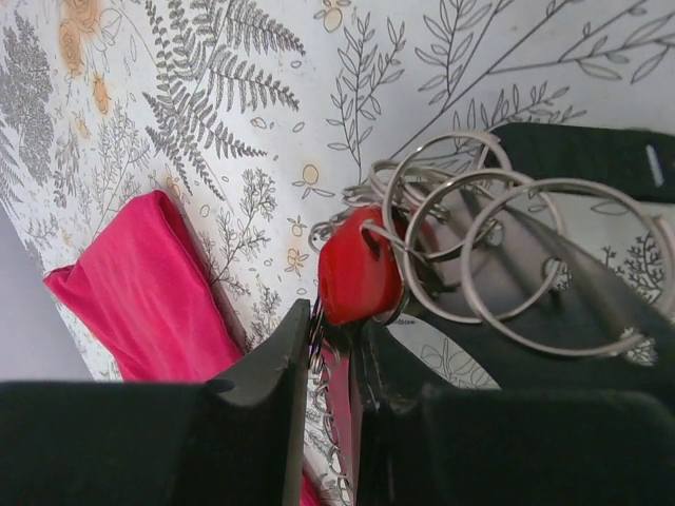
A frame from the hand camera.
### Report fingertip-to-red key range. [mm] Answer in JSON.
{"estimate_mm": 33}

